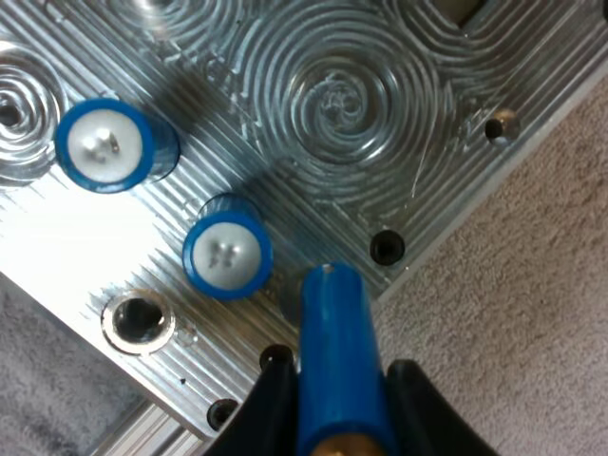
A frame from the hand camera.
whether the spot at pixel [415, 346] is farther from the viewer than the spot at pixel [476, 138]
yes
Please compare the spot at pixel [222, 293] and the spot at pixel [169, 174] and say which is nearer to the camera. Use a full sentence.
Of the spot at pixel [169, 174] and the spot at pixel [222, 293], the one nearer the lens is the spot at pixel [222, 293].
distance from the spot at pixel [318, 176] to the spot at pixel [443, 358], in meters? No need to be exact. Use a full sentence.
From the spot at pixel [318, 176] to the spot at pixel [443, 358] it is 0.11 m.
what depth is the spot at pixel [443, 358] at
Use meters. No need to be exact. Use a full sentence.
From the viewpoint of this photo, the spot at pixel [443, 358] is 0.24 m away.
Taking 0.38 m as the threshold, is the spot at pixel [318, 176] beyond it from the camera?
no
